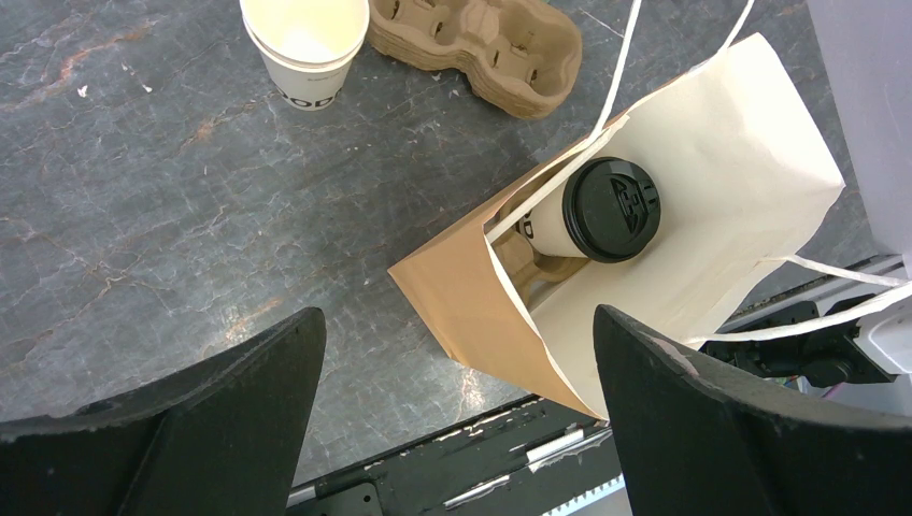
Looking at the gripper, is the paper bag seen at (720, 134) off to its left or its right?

Right

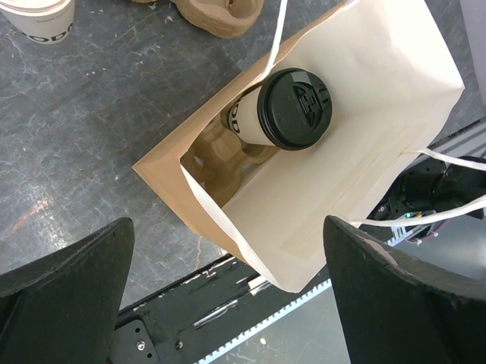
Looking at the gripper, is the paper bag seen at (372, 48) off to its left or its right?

Right

